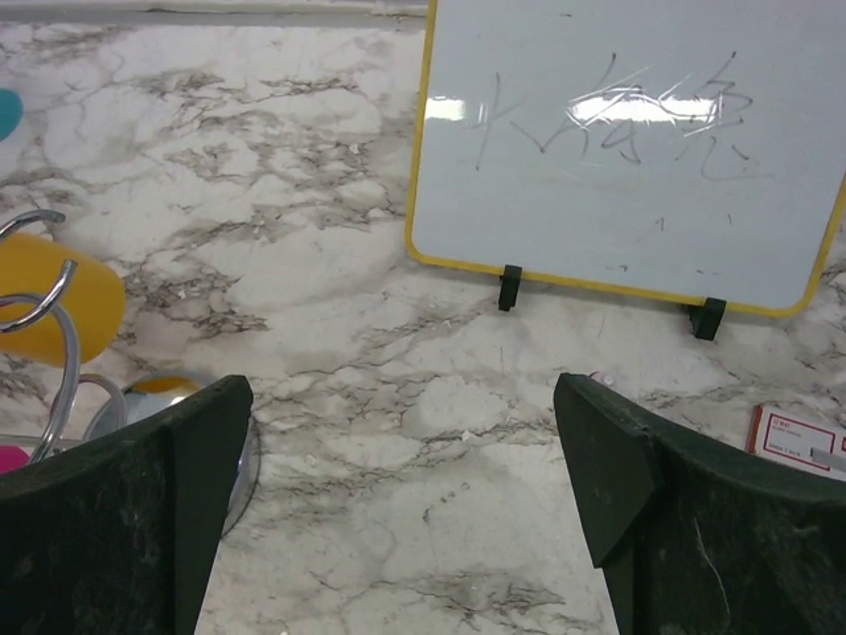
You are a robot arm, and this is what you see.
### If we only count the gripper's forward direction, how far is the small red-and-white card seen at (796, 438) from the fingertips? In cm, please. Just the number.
7.9

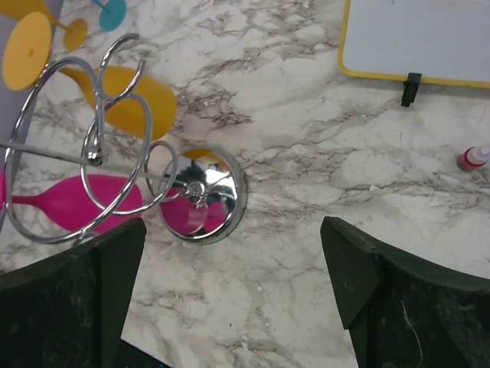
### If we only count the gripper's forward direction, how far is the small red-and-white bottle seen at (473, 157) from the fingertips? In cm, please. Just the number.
11.8

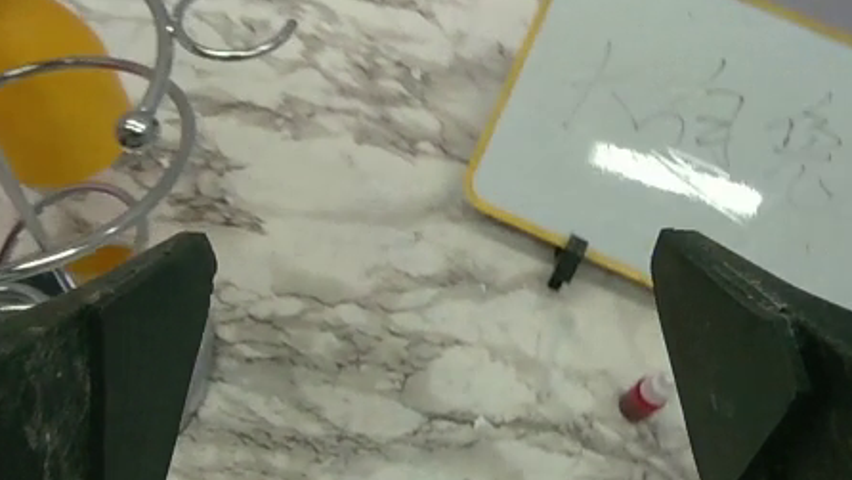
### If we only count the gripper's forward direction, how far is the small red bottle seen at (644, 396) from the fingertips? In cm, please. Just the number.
9.0

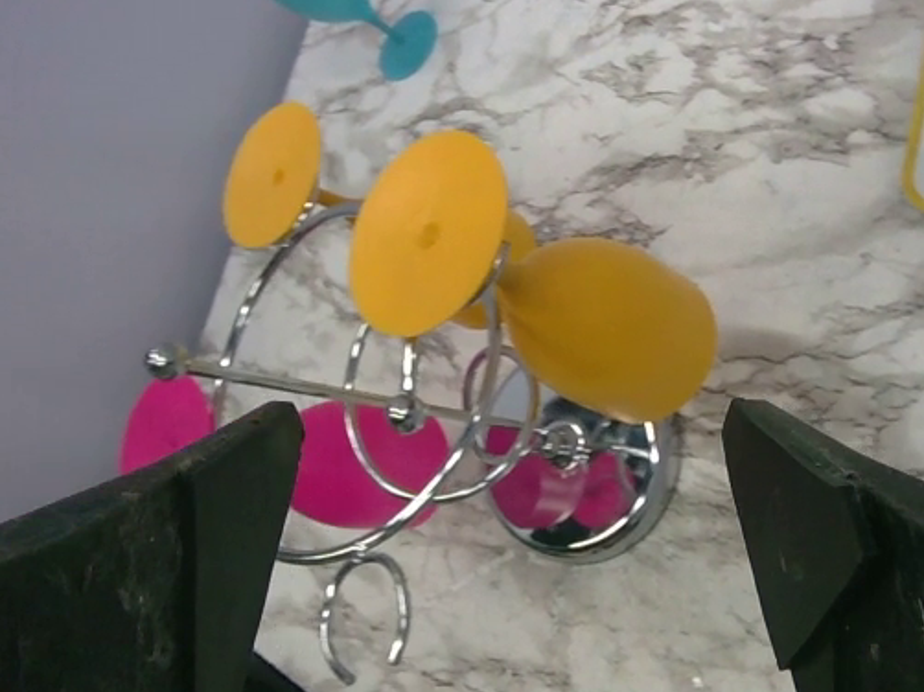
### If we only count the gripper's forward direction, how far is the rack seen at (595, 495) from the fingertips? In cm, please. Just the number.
12.8

